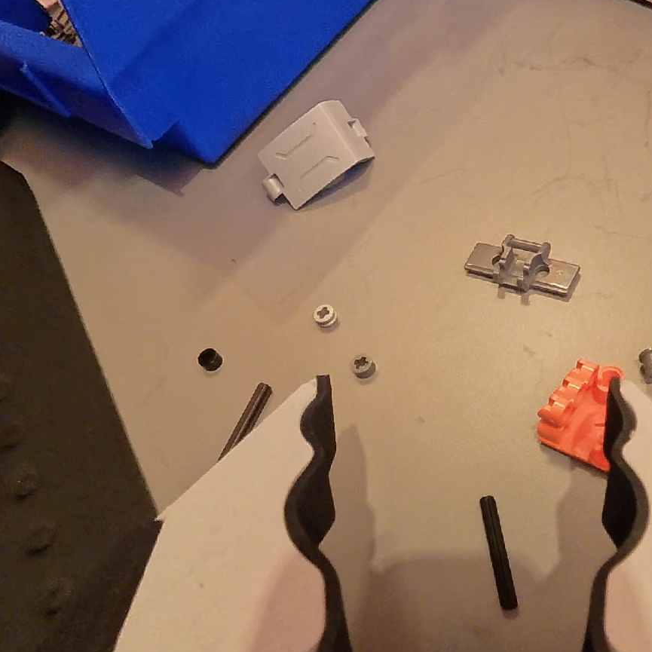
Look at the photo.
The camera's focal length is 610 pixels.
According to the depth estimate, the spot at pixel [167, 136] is 0.302 meters from the camera.
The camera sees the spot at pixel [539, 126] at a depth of 0.238 meters.
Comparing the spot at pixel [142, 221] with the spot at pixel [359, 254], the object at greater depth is the spot at pixel [142, 221].
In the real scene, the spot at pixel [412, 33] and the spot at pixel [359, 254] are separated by 0.126 meters, point to point.
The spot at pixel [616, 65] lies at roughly 0.240 meters from the camera.
